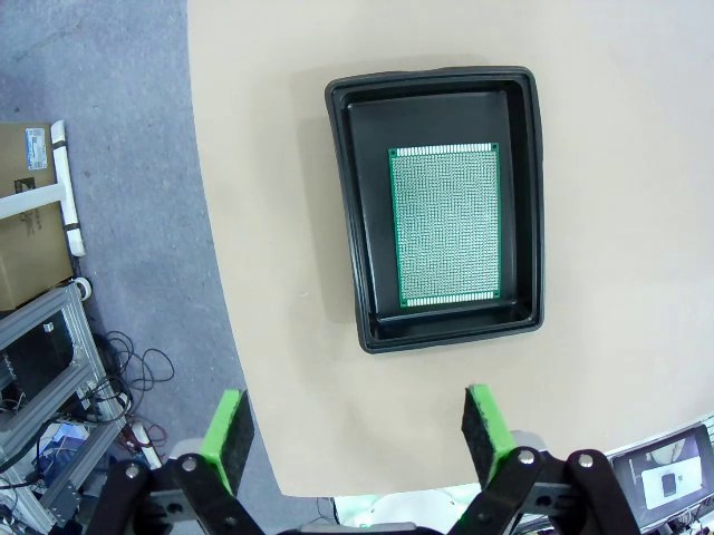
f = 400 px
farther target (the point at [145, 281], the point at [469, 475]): the point at [145, 281]
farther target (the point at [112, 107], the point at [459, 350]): the point at [112, 107]
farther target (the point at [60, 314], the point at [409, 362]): the point at [60, 314]
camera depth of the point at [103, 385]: 1.22 m
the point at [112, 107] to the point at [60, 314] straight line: 0.72 m
